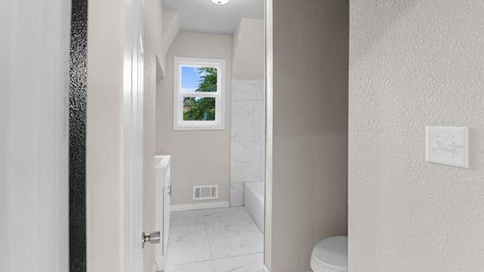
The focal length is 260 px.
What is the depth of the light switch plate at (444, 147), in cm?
78.7
